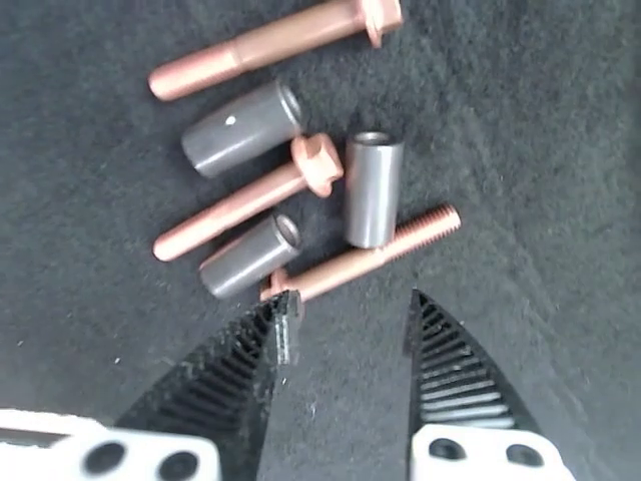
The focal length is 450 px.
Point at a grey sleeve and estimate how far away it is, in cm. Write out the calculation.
Pixel: (372, 188)
Endpoints: (372, 248), (375, 132)
Size in the image = √((375 − 372)² + (248 − 132)²) = 116 px
Real size ≈ 4.0 cm
Depth = focal length × real size / size in the image = 450 × 4.0 / 116 = 15.5 cm
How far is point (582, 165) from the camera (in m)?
0.156
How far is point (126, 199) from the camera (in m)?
0.170
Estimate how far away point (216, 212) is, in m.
0.163
